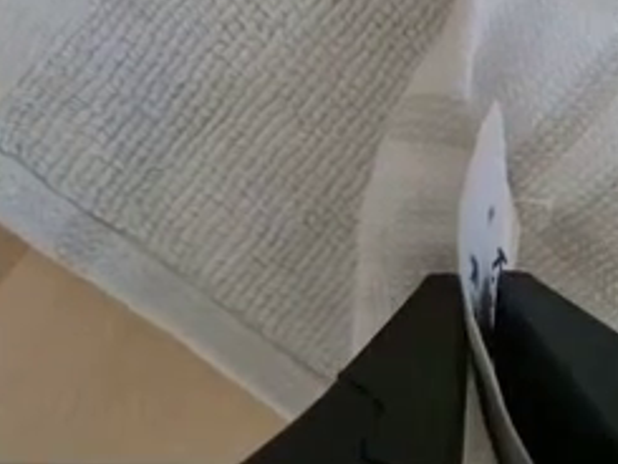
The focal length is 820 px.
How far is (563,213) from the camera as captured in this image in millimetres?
123

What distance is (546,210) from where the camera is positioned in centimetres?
12.2

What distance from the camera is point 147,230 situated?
0.114 metres

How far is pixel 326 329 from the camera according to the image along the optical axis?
122mm

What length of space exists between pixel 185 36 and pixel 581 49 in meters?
0.057

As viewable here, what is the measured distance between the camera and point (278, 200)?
4.55 inches

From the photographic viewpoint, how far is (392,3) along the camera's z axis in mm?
111

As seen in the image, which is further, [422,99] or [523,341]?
[422,99]

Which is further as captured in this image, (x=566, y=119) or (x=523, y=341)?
(x=566, y=119)

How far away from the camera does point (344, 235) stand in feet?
0.388

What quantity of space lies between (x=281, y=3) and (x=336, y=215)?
0.100ft

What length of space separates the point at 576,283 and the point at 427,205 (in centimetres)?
3.0

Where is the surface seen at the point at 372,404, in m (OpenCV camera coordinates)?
(0.006, 0.015, 0.070)

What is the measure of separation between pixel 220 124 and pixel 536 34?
47 mm

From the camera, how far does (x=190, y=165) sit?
113mm

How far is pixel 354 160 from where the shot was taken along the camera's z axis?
0.380 feet

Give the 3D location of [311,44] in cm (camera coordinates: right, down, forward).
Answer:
(0.1, -2.6, 11.1)

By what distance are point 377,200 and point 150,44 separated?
3.8 cm

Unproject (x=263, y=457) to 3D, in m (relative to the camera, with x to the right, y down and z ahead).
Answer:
(-0.003, 0.017, 0.064)

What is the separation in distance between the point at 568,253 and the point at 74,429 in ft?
0.253

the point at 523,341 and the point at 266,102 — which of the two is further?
the point at 266,102
